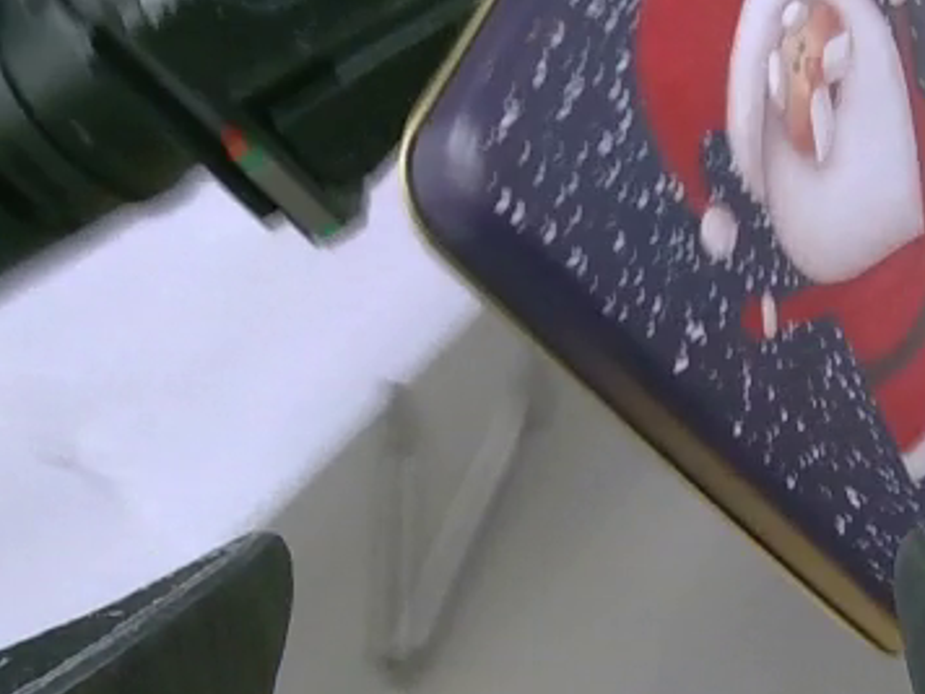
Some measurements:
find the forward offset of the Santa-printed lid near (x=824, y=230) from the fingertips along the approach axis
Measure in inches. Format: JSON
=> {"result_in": 3.2}
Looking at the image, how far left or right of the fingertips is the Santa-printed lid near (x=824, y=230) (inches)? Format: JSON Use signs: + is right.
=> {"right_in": 1.8}
